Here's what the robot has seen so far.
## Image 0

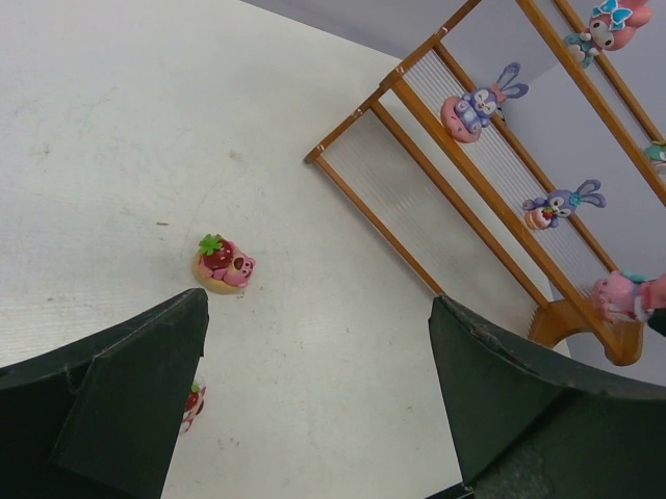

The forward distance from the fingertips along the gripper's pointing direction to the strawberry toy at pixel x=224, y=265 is 16.6 cm.
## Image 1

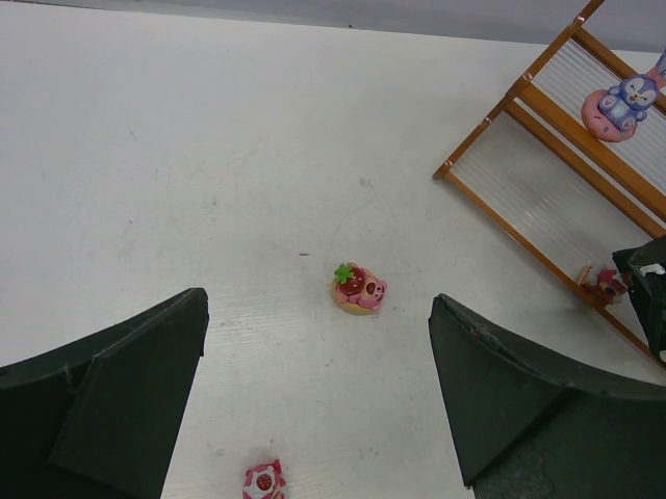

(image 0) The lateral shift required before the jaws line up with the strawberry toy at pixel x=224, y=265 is 10.4 cm left.
